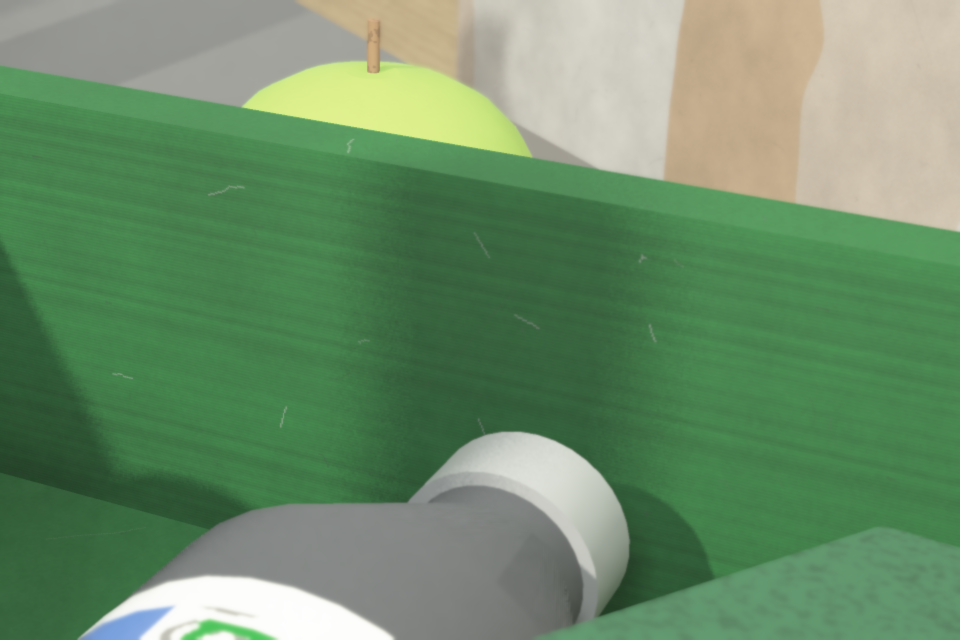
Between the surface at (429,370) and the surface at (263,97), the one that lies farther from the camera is the surface at (263,97).
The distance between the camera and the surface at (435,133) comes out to 32.3 cm.
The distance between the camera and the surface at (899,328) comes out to 23.8 cm.
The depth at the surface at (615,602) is 27.3 cm.
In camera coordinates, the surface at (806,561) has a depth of 16.7 cm.
